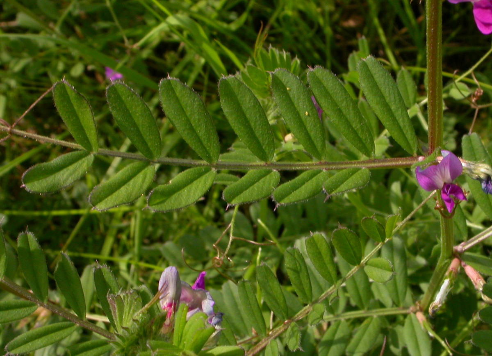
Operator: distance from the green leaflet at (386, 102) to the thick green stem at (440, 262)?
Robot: Around 3.8 cm.
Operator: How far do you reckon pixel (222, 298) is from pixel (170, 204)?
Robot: It's about 5.3 cm.
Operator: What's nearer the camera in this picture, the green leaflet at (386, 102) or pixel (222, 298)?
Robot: The closer one is the green leaflet at (386, 102).
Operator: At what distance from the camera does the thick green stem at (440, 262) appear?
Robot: About 16.9 cm.
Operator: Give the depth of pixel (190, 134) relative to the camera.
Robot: I'd say 15.9 cm.
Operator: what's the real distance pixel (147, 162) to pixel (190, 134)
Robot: Just about 1.1 cm.
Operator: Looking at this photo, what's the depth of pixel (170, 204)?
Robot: Estimated at 15.4 cm.
